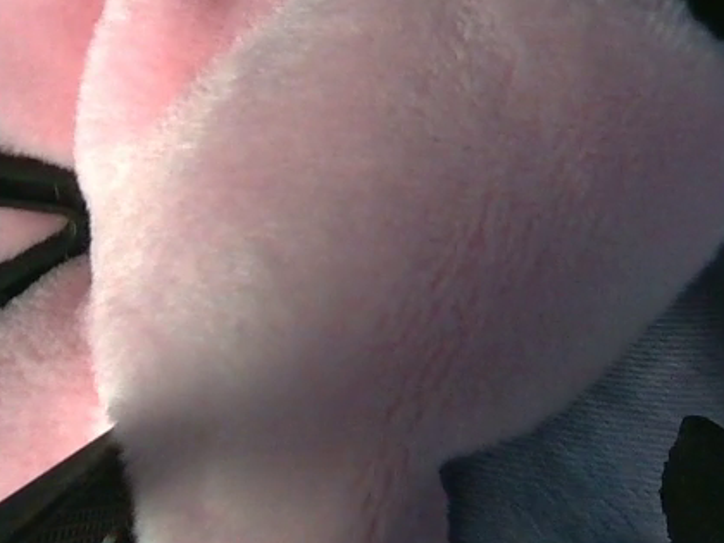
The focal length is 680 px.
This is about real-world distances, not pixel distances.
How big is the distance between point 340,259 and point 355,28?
3.3cm

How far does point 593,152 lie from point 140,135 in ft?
0.223

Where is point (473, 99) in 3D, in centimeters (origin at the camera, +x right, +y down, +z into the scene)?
(1.5, -2.3, 8.8)

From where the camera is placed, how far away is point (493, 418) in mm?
94

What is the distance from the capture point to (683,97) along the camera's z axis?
8.8 centimetres

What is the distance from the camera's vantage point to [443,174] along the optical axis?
88 millimetres

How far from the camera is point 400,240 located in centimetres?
8.7

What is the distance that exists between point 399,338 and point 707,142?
0.167ft

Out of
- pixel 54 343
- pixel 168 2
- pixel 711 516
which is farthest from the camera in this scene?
pixel 54 343

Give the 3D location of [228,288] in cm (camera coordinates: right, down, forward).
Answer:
(-1.7, 0.2, 9.0)

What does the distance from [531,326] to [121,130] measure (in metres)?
0.070

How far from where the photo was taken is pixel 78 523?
7.7 cm

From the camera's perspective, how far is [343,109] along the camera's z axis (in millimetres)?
92

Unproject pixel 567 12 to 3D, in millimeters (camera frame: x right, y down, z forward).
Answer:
(28, -35, 87)

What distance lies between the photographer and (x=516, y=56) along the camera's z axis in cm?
8.8

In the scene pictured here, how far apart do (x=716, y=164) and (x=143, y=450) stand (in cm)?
8.7

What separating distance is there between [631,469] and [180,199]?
93mm

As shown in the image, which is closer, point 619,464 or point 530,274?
point 530,274

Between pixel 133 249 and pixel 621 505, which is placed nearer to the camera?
pixel 133 249

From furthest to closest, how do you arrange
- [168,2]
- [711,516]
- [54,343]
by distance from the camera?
[54,343] > [168,2] > [711,516]

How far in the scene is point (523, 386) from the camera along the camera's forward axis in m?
0.094

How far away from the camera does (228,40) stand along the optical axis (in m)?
0.107
